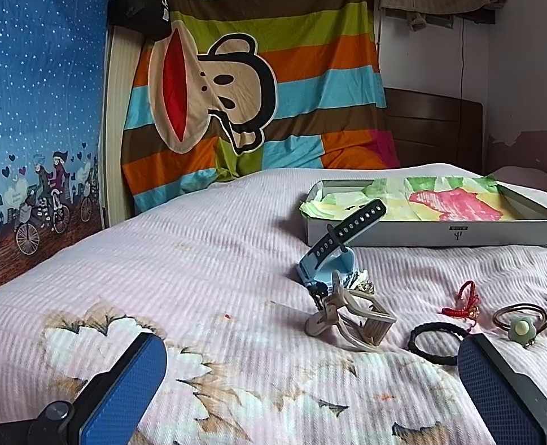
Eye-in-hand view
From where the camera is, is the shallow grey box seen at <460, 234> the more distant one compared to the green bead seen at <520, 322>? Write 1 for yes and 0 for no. 1
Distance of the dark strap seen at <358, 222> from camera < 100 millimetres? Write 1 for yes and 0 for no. 0
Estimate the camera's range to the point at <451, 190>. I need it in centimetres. 56
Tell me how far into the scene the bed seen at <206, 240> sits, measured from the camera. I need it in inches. 14
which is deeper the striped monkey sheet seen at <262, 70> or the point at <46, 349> striped monkey sheet seen at <262, 70>
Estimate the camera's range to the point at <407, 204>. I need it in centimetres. 55
